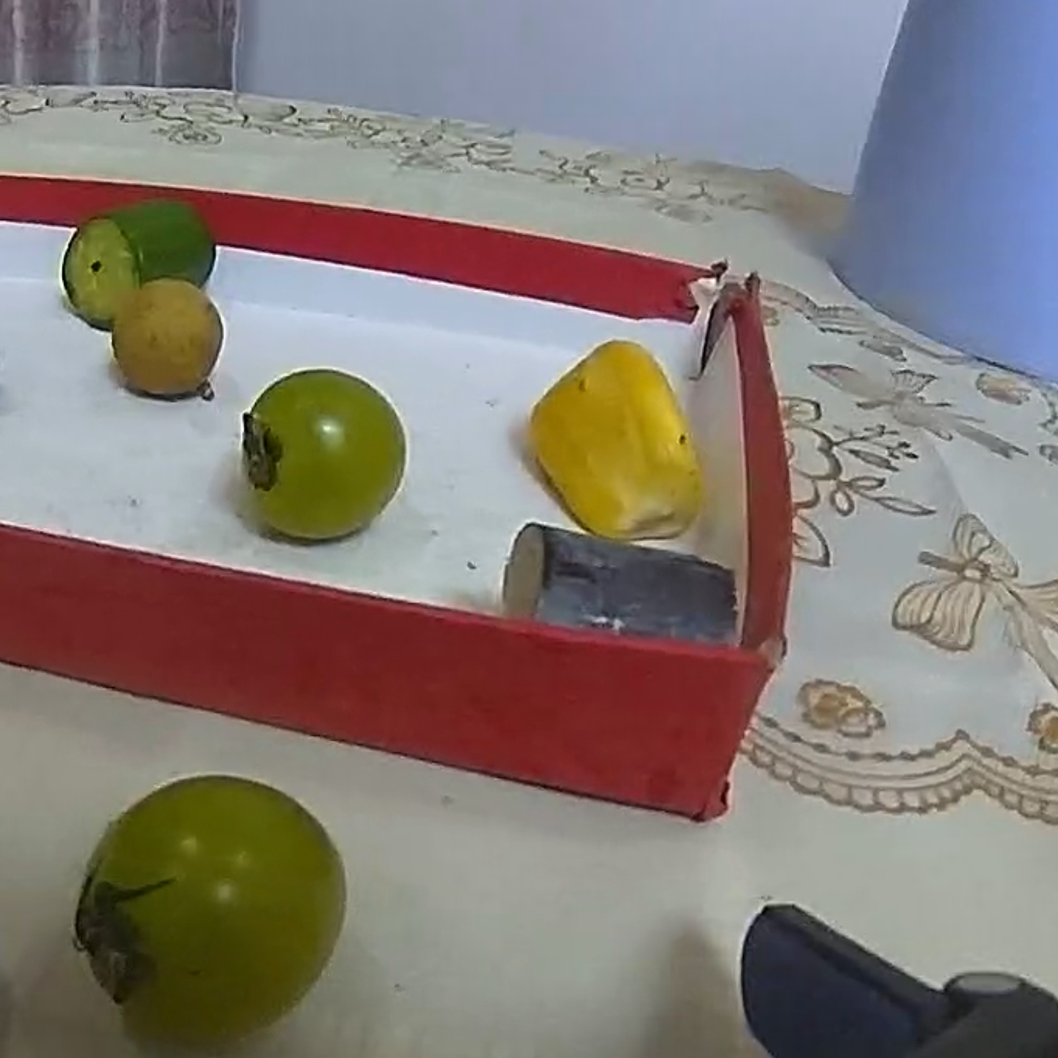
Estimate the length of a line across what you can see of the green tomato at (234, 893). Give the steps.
True size ≈ 3.1 cm
Edge pixels: (99, 981), (328, 833)
Size in the image = sqrt((328 - 99)^2 + (981 - 833)^2) = 273 px
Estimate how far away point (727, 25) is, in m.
1.026
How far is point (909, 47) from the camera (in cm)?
40.1
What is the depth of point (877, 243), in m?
0.434
